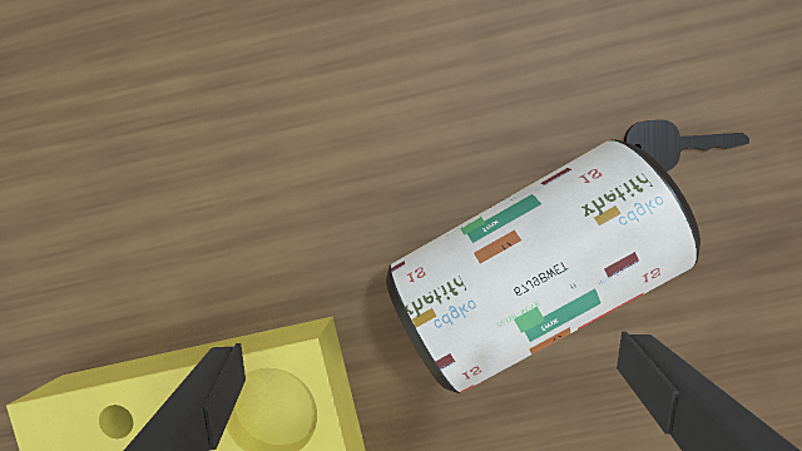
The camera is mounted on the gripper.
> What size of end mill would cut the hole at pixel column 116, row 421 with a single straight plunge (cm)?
About 1.7cm.
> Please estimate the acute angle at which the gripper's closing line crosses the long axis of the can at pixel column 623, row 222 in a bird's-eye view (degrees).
About 29 degrees.
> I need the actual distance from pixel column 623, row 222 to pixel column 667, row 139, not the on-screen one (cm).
About 8.5cm.
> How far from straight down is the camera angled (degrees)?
About 5 degrees.
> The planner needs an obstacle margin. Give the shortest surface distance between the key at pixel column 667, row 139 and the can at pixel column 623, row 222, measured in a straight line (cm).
About 0.9cm.
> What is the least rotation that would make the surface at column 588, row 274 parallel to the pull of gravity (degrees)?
About 80 degrees.
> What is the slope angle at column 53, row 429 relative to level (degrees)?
About 0 degrees.
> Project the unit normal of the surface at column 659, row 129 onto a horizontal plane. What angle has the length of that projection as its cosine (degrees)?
About 90 degrees.
